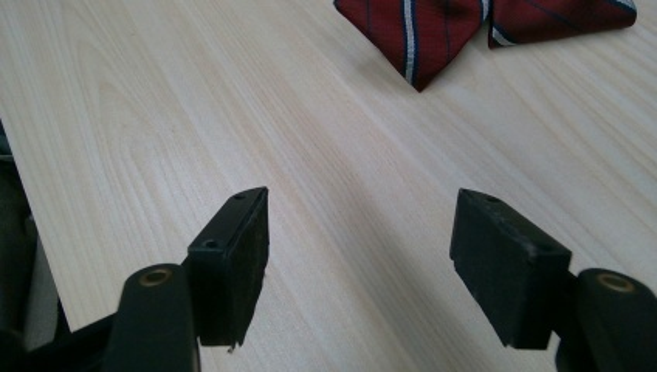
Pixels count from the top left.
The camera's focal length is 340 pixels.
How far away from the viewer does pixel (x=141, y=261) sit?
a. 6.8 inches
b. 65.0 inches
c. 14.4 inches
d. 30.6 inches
a
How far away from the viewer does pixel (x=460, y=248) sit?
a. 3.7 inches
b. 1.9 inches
a
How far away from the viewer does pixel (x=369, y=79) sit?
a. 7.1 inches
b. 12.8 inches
a
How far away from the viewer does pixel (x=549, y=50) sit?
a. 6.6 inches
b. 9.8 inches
a
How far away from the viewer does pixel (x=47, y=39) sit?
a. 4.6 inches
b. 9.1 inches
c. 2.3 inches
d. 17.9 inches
b
